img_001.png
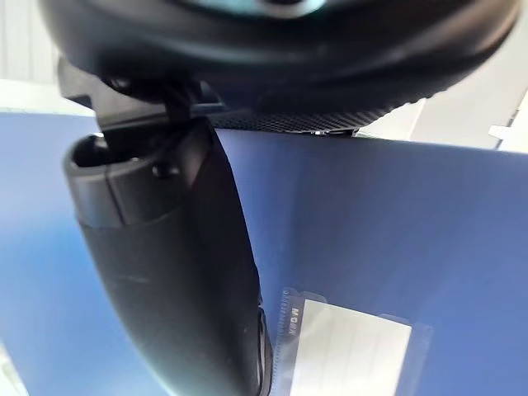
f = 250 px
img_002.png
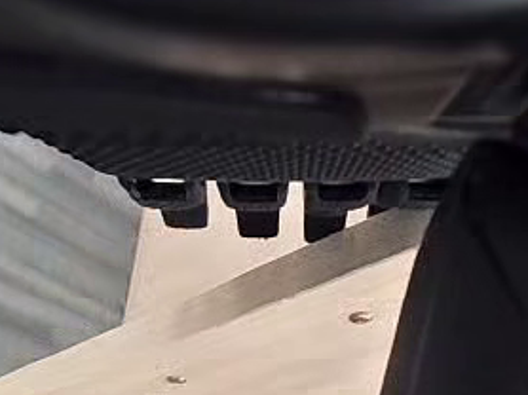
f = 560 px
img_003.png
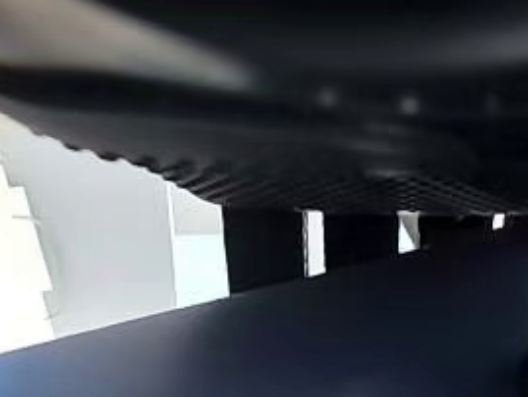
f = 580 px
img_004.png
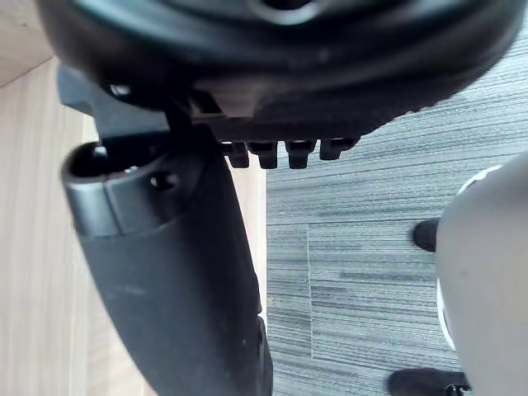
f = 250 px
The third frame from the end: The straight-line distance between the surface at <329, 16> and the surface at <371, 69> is 0.7 cm.
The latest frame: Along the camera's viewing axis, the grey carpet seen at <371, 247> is 57.5 cm out.
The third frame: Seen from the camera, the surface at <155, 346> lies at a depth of 9.2 cm.
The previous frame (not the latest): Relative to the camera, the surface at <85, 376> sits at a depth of 9.1 cm.
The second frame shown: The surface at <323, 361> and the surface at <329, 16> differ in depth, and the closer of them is the surface at <329, 16>.
